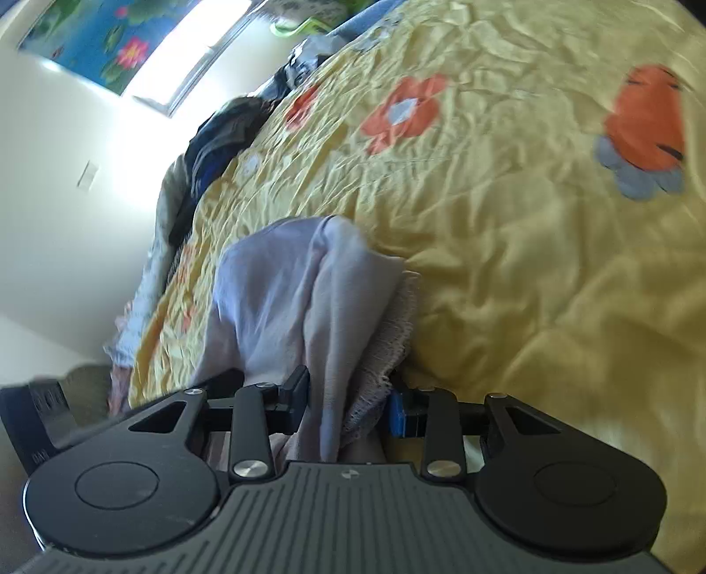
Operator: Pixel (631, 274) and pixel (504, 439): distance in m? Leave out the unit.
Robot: 0.08
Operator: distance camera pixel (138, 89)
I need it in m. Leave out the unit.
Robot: 1.48
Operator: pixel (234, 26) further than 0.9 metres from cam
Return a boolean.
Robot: True
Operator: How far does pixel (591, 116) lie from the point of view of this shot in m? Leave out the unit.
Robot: 0.12
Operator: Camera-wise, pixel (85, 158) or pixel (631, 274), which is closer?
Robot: pixel (631, 274)
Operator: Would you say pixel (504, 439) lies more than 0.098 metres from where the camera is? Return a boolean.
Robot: False
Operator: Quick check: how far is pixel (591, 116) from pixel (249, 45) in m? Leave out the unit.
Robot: 2.40
